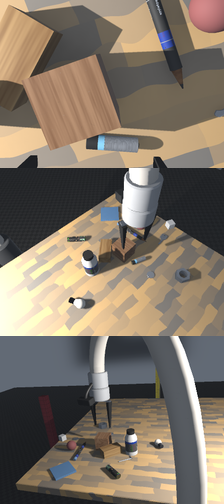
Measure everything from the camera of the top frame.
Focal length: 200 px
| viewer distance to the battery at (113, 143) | 19.3 centimeters |
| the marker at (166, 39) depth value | 18.1 centimeters |
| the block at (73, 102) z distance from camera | 14.5 centimeters |
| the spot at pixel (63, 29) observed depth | 19.1 centimeters |
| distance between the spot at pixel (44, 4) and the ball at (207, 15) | 13.9 centimeters |
